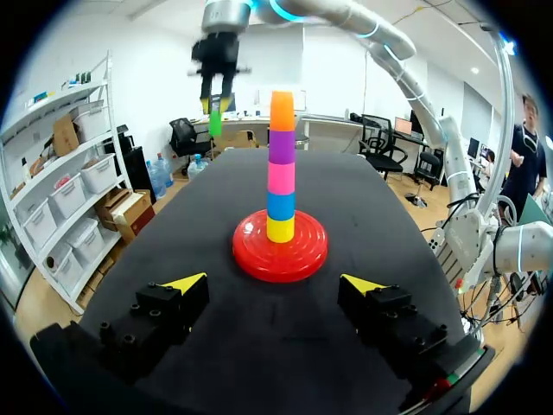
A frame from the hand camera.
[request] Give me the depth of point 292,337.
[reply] about 19.0 centimetres
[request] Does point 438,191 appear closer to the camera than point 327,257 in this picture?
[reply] no
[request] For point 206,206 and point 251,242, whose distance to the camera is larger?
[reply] point 206,206
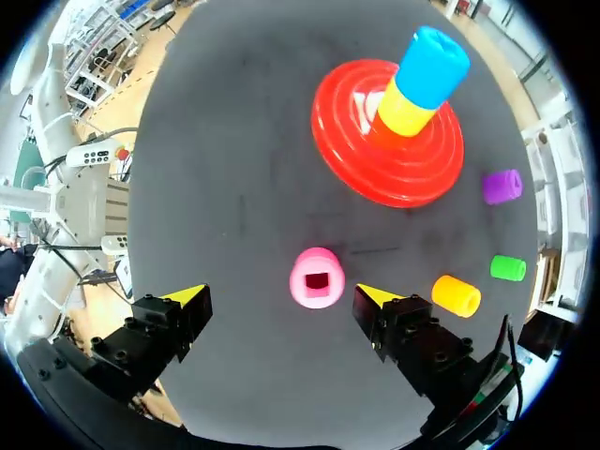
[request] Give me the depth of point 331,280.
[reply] about 12.4 centimetres
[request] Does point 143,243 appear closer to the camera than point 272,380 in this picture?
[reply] no
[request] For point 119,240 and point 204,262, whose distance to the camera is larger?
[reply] point 119,240
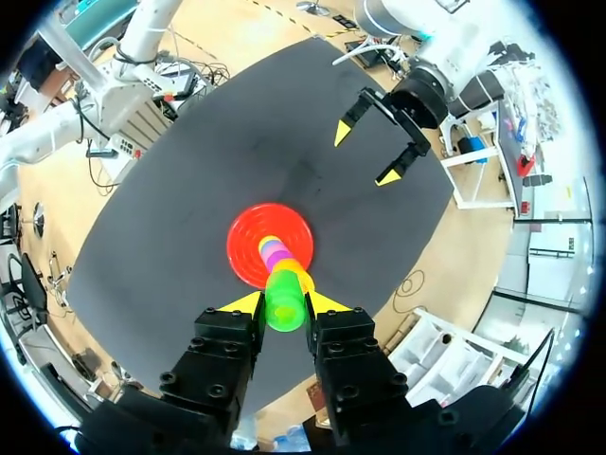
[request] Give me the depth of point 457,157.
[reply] about 111.7 centimetres
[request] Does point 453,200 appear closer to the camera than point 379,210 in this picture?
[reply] no
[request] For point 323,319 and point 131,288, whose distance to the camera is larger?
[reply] point 131,288
